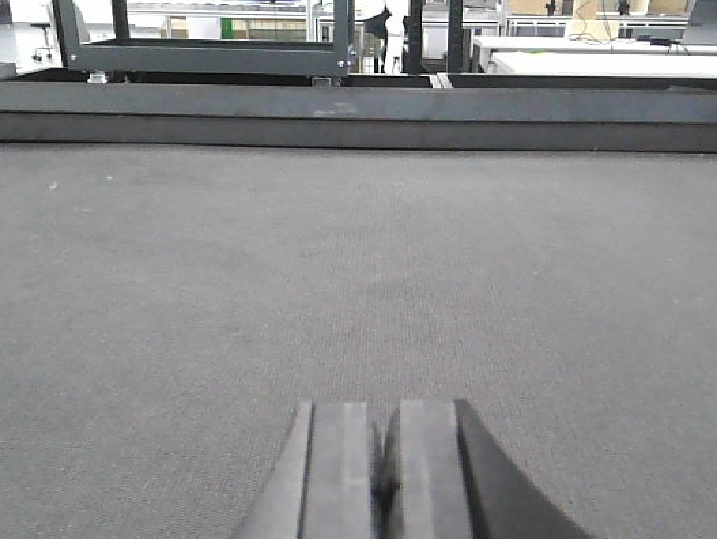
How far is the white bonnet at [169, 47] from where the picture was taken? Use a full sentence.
I can't tell, because I don't see any white bonnet.
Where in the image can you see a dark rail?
[378, 108]
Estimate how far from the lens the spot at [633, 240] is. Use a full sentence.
Seen from the camera, the spot at [633, 240] lies at a depth of 63.4 centimeters.
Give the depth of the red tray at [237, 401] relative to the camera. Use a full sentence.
The camera can't see the red tray from here.
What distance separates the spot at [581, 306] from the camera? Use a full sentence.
The range from the camera to the spot at [581, 306] is 50.9 centimeters.
